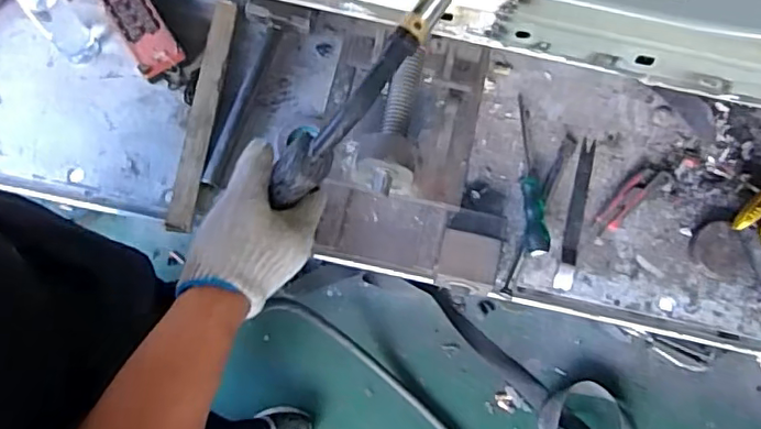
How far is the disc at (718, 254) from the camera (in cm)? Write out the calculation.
Edges: (715, 220), (716, 280)
True span across the view ~ 8.5 cm
Span in pixels = sqrt((716 - 715)**2 + (280 - 220)**2) = 60 px
Focal length ~ 640 px
Distance from the camera = focal length * true span / span in pixels = 640 * 8.5 / 60 = 90.7 cm
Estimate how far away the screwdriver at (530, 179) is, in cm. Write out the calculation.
Edges: (521, 94), (534, 256)
True span across the view ~ 23.8 cm
Span in pixels = sqrt((534 - 521)**2 + (256 - 94)**2) = 163 px
Distance from the camera = focal length * true span / span in pixels = 640 * 23.8 / 163 = 93.4 cm
